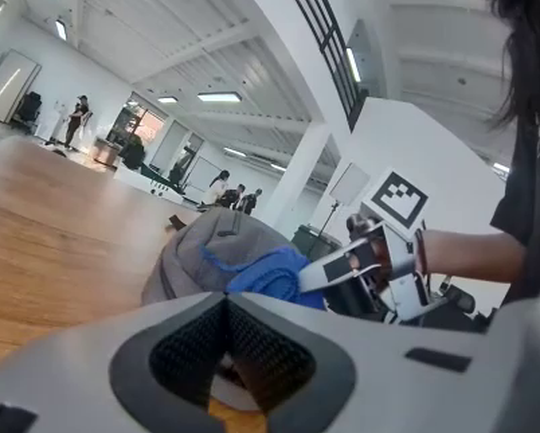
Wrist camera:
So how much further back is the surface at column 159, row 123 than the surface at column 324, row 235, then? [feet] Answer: 6.2 feet
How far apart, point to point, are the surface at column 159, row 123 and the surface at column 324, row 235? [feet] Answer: 15.3 feet
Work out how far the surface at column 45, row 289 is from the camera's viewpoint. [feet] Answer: 0.4 feet
